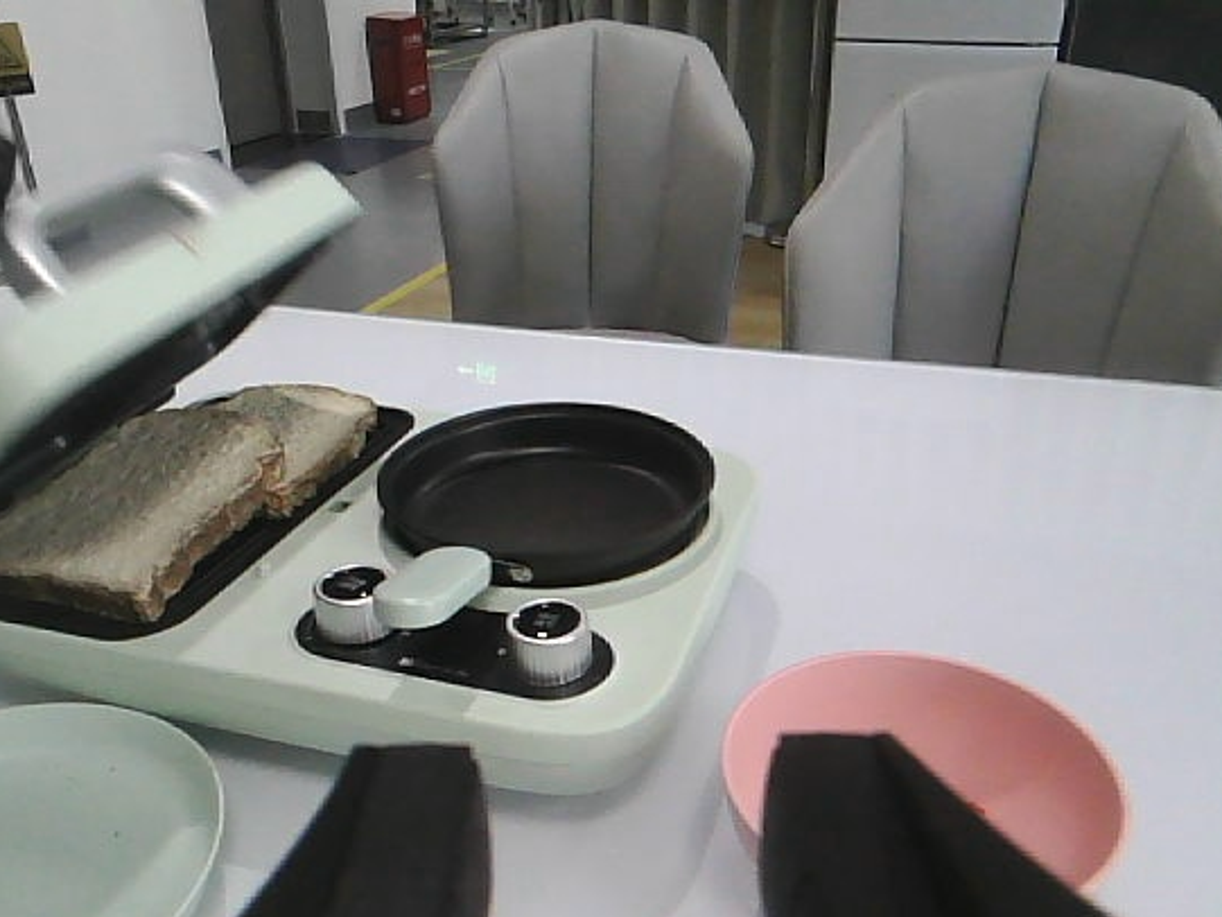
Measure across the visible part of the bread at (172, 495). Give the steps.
Physical size ≈ 13.0 cm
Edges: (36, 597), (266, 425)
Apparent size = √((266 − 36)² + (597 − 425)²) = 287 px
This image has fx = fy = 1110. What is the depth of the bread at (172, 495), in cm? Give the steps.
Depth = focal length × physical size ÷ apparent size = 1110 × 13.0 ÷ 287 = 50.3 cm
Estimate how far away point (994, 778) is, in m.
0.419
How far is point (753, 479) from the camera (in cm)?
57.1
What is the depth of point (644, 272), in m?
1.787
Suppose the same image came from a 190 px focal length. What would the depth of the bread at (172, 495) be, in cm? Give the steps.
Depth = focal length × physical size ÷ apparent size = 190 × 13.0 ÷ 287 = 8.6 cm
